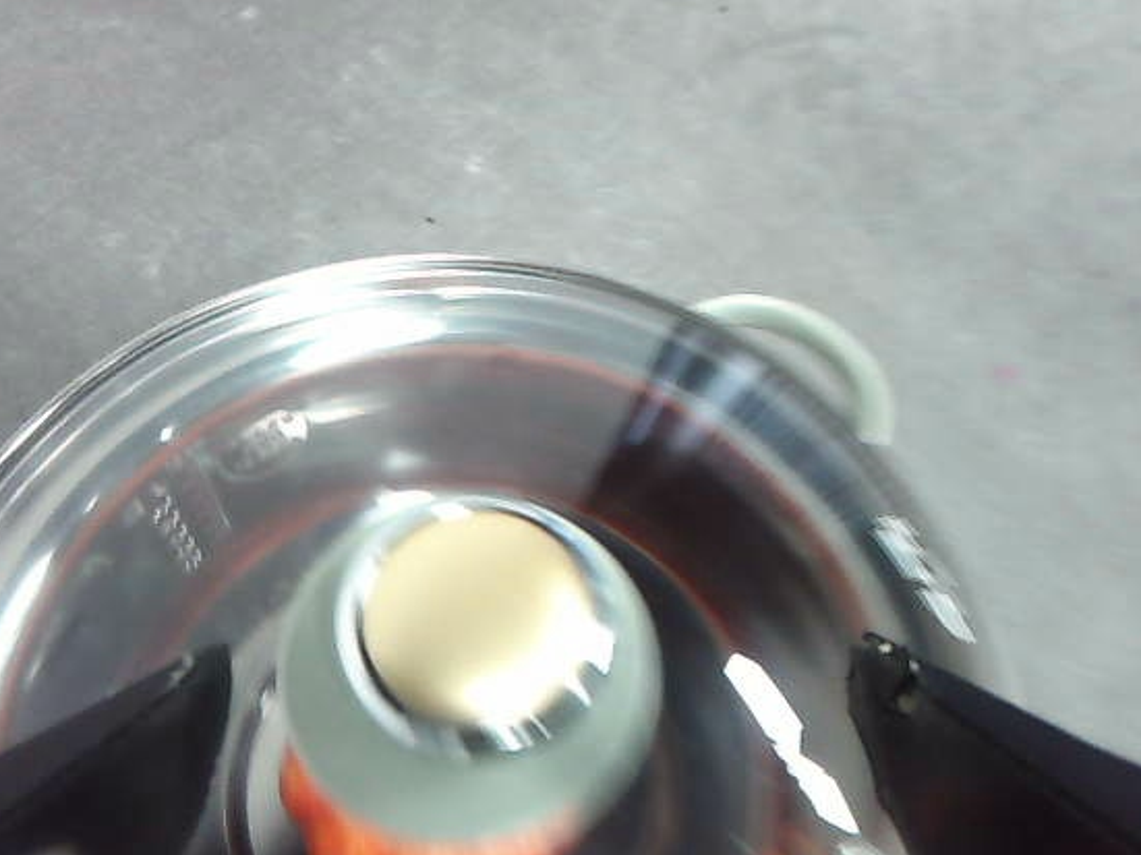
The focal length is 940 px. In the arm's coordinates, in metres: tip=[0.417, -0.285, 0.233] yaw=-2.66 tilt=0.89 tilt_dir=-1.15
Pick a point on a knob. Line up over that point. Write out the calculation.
Knob: at (479, 626)
Spot straight below the gripper: (532, 726)
Error right in the picture ≈ -0.009 m
Error up in the picture ≈ 0.016 m
Picture right, in the arm's axes = (cos(yaw), sin(yaw)) = (cos(-2.66), sin(-2.66)) = (-0.886, -0.463)
Picture up, in the arm's axes = (-sin(yaw), cos(yaw)) = (0.463, -0.886)
Move = error right × picture right + error up × picture up = -0.009 × (-0.886, -0.463) + 0.016 × (0.463, -0.886) = (0.015, -0.010) m
New position = tip + move = (0.417, -0.285) + (0.015, -0.010) = (0.432, -0.295) m
Length of the move = √(0.015² + (-0.010)²) = 0.018 m
Lined up to begin with (within 0.02 m)? 0.018 < 0.02, so yes
